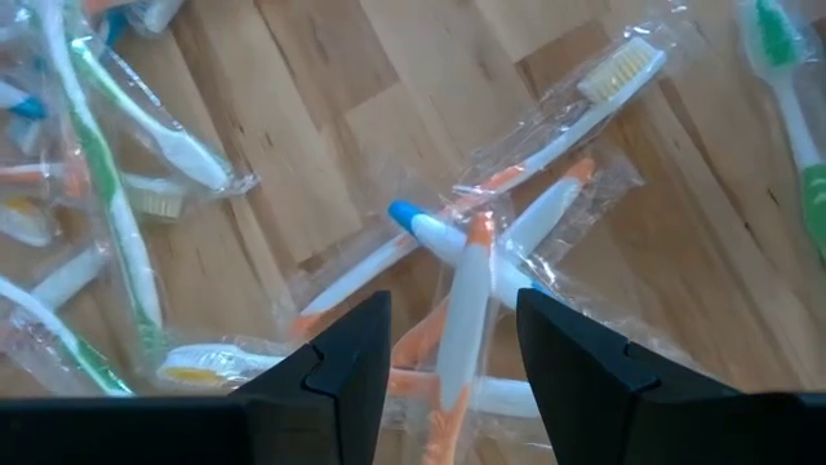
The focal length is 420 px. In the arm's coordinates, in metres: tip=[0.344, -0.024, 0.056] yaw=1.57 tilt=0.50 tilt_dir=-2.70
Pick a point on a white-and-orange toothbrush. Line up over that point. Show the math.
White-and-orange toothbrush: pixel (467, 291)
Going straight down, the gripper lands at: (478, 295)
Offset right in the image ~ -0.004 m
Offset up in the image ~ 0.001 m
Image right, in the arm's axes = (cos(yaw), sin(yaw)) = (cos(1.57), sin(1.57)) = (0.001, 1.000)
Image up, in the arm's axes = (-sin(yaw), cos(yaw)) = (-1.000, 0.001)
Move = offset right * image right + offset up * image up = -0.004 * (0.001, 1.000) + 0.001 * (-1.000, 0.001) = (-0.001, -0.004) m
Goal = tip + move = (0.344, -0.024) + (-0.001, -0.004) = (0.343, -0.028) m
Length of the move = sqrt((-0.001)**2 + (-0.004)**2) = 0.004 m
Lined up before the move (within 0.02 m)? 0.004 < 0.02, so yes
